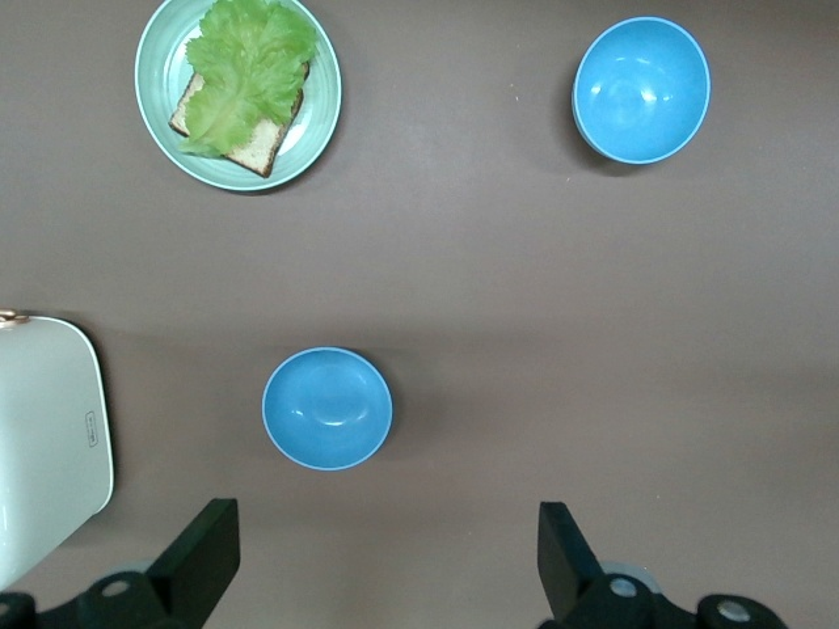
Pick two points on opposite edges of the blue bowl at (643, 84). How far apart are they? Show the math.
Real size: about 12.9 cm
Opposite edges: (573, 90), (709, 90)
Size in pixels = 709 - 573 = 136 px
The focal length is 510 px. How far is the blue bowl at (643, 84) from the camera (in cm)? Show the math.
Depth = focal length * real size / size in pixels = 510 * 12.9 / 136 = 48.4 cm
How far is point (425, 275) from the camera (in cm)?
55.6
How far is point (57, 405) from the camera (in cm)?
48.0
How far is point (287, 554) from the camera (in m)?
0.61
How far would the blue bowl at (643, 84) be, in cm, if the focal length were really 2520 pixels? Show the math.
Depth = focal length * real size / size in pixels = 2520 * 12.9 / 136 = 239.0 cm
